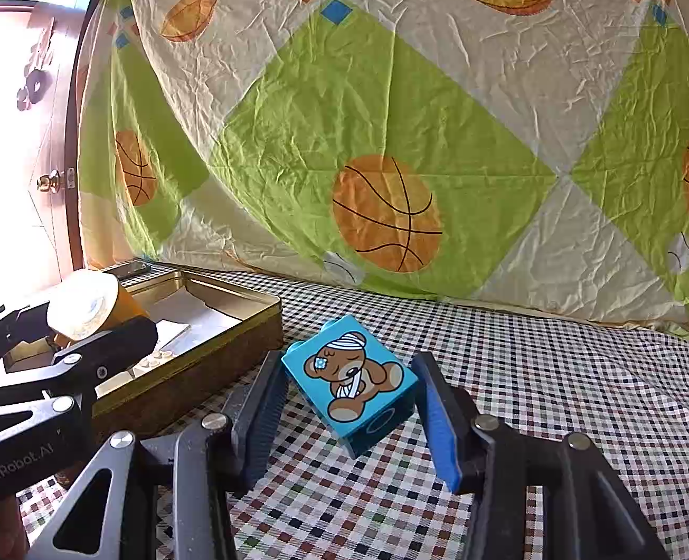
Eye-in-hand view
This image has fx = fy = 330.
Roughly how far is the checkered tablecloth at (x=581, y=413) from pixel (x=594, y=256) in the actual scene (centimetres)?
Around 24.0 centimetres, point to point.

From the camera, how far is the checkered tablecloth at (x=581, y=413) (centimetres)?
Roughly 22.4 centimetres.

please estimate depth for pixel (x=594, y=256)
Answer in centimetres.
Roughly 35.3 centimetres from the viewpoint.

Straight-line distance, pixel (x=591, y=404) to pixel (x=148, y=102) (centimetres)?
Looks like 83.8 centimetres.

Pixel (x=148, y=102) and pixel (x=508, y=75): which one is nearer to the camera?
I'd say pixel (x=508, y=75).

